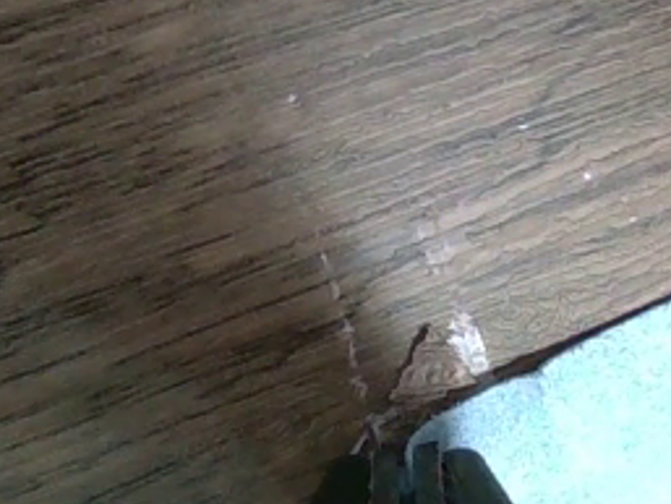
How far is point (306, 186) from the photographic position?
0.08 m

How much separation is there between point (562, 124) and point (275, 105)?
25 mm

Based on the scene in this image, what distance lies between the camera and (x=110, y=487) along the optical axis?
9.1 cm

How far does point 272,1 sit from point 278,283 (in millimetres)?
24

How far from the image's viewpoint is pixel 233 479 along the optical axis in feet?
0.31

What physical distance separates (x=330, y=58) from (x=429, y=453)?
0.04 m

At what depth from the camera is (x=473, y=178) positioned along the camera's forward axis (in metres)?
0.09

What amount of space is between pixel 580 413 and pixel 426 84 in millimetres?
40

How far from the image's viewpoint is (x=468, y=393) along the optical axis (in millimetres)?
97

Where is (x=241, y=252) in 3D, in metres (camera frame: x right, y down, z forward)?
(-0.007, 0.000, 0.083)

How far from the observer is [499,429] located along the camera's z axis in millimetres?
100

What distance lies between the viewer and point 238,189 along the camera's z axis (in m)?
0.08

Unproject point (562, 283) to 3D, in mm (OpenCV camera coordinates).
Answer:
(21, 3, 94)

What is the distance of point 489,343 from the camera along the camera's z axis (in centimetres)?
9.5

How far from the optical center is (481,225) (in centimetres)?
8.8

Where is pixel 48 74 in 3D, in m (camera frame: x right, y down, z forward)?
(-0.020, -0.013, 0.072)

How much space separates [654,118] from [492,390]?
29 mm

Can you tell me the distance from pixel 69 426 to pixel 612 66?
0.177ft
